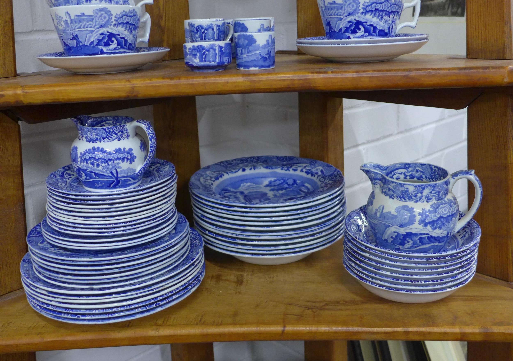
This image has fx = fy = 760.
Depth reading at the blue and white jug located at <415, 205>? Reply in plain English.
Roughly 111.5 cm.
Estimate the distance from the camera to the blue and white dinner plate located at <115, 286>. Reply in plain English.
Close to 111.6 cm.
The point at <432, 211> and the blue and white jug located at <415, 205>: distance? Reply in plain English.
Somewhere around 2.6 cm.
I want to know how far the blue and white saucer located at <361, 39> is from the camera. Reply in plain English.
About 106.4 cm.
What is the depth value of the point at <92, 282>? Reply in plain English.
The depth is 110.6 cm.
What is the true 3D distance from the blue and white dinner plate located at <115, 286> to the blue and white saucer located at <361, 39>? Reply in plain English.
~50.5 cm
